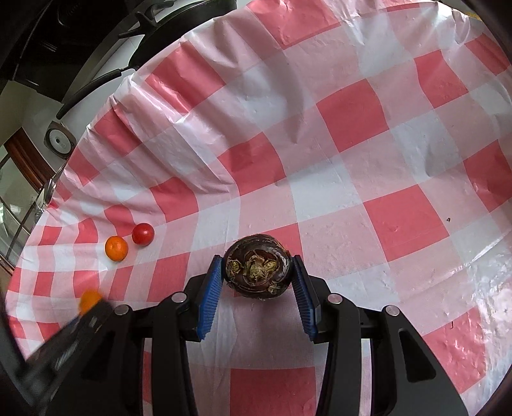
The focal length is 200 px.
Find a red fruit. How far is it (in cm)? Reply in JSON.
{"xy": [143, 234], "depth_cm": 22.7}
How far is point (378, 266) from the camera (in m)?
0.11
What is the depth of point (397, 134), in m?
0.13
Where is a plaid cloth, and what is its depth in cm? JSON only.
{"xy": [351, 132], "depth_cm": 15.4}
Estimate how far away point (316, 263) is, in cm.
12.9
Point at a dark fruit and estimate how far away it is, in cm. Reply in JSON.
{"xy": [256, 263], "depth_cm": 10.3}
